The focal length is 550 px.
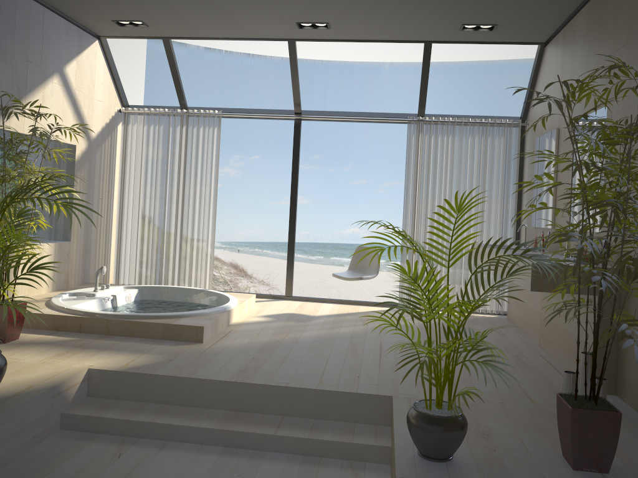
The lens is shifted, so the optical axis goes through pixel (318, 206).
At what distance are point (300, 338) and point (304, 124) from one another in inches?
495

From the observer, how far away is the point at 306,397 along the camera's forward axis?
10.4ft

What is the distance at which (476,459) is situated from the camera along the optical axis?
2.37 meters

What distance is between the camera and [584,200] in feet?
8.00

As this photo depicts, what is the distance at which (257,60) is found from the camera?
16.3 m

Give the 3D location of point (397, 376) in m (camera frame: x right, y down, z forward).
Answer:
(0.50, 1.09, 3.51)

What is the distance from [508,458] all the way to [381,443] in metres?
0.72

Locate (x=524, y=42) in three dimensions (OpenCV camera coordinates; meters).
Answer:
(1.98, -1.58, 5.31)

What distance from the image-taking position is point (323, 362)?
3.75 m

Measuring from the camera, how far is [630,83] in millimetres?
3374

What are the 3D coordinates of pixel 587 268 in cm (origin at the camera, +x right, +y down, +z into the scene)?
(106, 25, 219)

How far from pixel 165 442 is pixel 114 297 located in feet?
8.37

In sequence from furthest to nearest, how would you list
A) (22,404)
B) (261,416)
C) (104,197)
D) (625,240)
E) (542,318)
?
(104,197), (542,318), (261,416), (22,404), (625,240)

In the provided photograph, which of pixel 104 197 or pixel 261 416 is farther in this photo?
pixel 104 197

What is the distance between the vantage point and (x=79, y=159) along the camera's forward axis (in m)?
5.60

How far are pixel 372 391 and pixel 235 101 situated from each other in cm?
1385

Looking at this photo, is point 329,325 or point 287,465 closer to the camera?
point 287,465

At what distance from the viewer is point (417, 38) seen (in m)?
5.38

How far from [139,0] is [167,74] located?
1103cm

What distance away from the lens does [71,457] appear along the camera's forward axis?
9.04 feet

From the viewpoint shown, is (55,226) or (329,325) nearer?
(329,325)

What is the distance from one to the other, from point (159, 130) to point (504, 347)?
170 inches

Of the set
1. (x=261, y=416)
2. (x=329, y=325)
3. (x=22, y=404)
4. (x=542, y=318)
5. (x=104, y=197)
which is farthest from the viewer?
(x=104, y=197)
